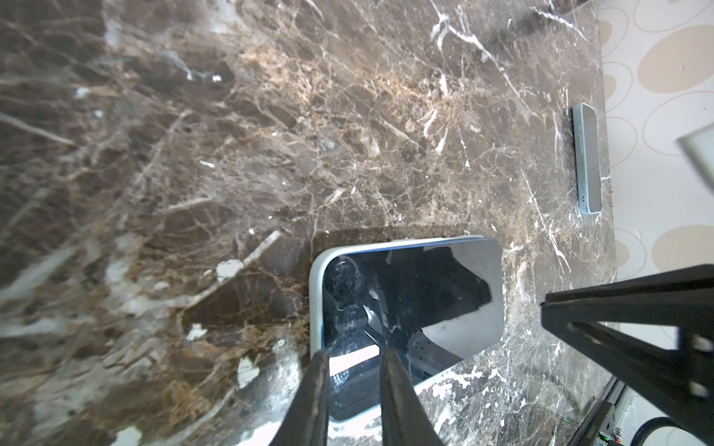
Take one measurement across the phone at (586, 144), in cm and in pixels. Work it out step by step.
Actual span: about 14.7 cm
Edges: (584, 103), (590, 213)
Span in pixels = sqrt((590 - 584)^2 + (213 - 103)^2) = 110 px
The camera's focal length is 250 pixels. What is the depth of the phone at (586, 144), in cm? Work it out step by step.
Depth = focal length * actual span / span in pixels = 250 * 14.7 / 110 = 33.4 cm
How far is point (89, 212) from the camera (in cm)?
7.7
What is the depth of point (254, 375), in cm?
10.1
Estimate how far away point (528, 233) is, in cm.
25.7
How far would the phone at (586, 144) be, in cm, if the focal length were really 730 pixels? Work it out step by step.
Depth = focal length * actual span / span in pixels = 730 * 14.7 / 110 = 97.6 cm
